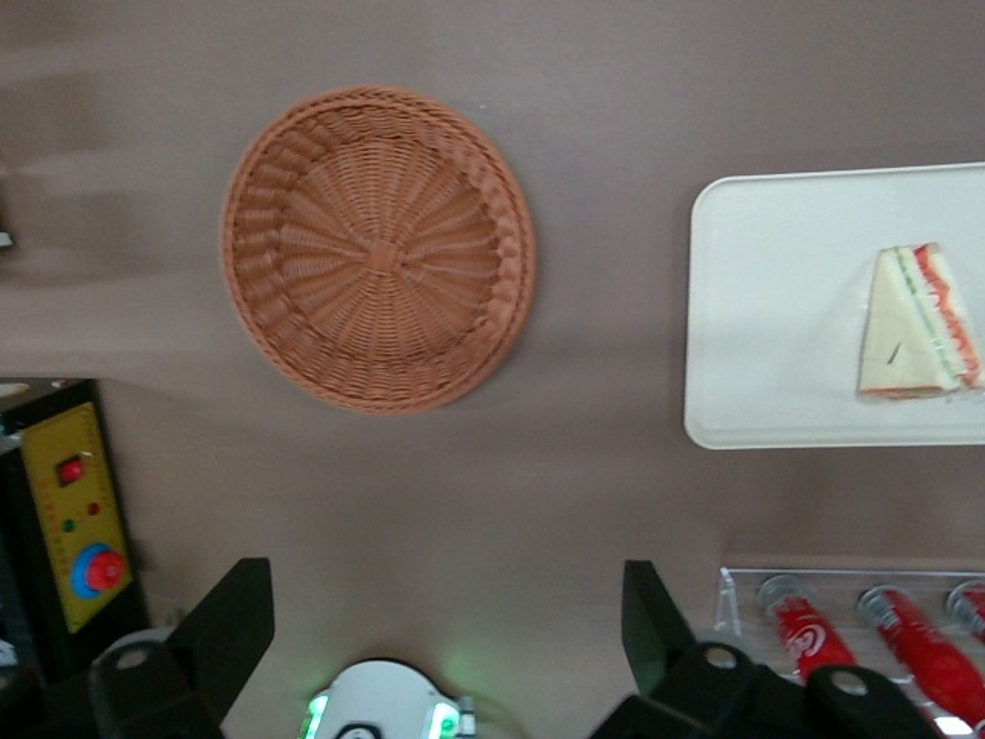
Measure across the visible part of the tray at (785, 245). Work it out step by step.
True size ≈ 26.7 cm
Edge pixels: (832, 172), (837, 445)
Size in pixels = √((837 − 832)² + (445 − 172)²) = 273 px
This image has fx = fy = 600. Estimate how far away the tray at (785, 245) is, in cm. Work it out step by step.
Depth = focal length × true size / size in pixels = 600 × 26.7 / 273 = 58.7 cm
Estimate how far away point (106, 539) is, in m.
0.674
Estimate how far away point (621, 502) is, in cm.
64.9
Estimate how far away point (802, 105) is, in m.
0.525
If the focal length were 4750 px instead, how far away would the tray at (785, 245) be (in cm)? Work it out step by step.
Depth = focal length × true size / size in pixels = 4750 × 26.7 / 273 = 464.6 cm
